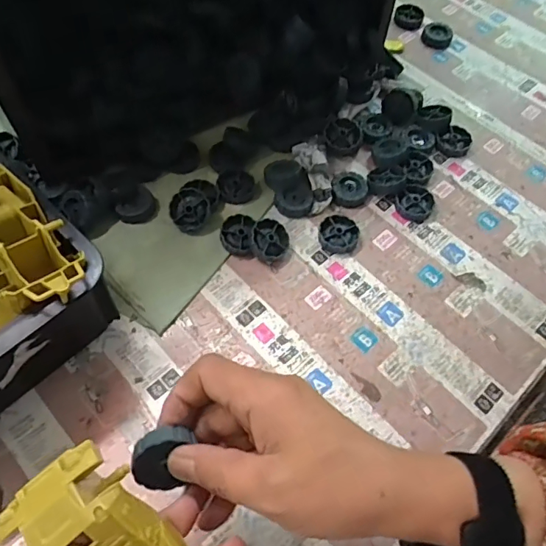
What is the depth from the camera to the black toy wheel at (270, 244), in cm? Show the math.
Edges: (269, 219), (269, 264)
Real size across the view ≈ 4.3 cm
Size in pixels = 264 - 219 = 45 px
Focal length ≈ 480 px
Depth = focal length · real size / size in pixels = 480 · 4.3 / 45 = 45.9 cm
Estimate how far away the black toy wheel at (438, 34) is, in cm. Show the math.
Edges: (420, 35), (453, 35)
Real size across the view ≈ 4.2 cm
Size in pixels = 453 - 420 = 33 px
Depth = focal length · real size / size in pixels = 480 · 4.2 / 33 = 61.1 cm
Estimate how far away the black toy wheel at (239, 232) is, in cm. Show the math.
Edges: (238, 213), (238, 257)
Real size across the view ≈ 4.1 cm
Size in pixels = 257 - 213 = 44 px
Depth = focal length · real size / size in pixels = 480 · 4.1 / 44 = 44.7 cm
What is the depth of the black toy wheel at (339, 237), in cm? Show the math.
Edges: (317, 234), (359, 234)
Real size across the view ≈ 4.1 cm
Size in pixels = 359 - 317 = 42 px
Depth = focal length · real size / size in pixels = 480 · 4.1 / 42 = 46.9 cm
